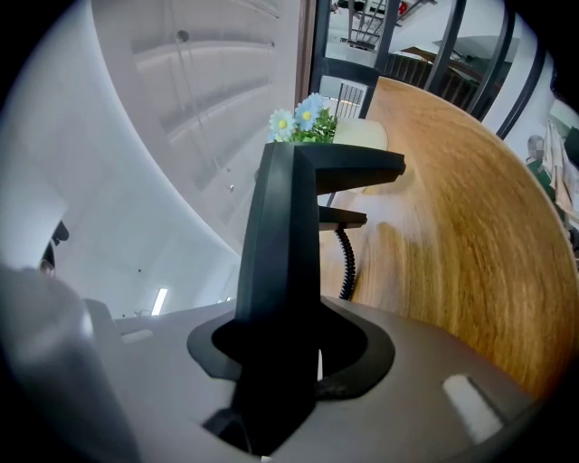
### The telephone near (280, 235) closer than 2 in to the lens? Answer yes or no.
No

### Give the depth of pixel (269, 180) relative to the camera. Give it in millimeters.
84 mm

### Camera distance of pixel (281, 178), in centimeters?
9 cm

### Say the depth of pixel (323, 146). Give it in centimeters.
10 cm

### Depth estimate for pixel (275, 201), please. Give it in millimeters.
82 mm

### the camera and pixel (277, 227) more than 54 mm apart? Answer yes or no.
Yes

